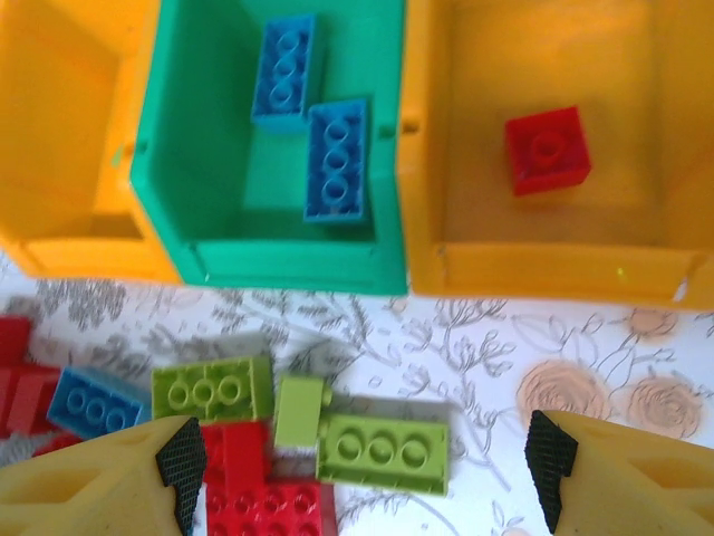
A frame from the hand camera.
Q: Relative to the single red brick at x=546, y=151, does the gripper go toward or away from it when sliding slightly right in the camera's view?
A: toward
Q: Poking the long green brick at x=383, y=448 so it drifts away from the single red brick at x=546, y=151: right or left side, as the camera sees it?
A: right
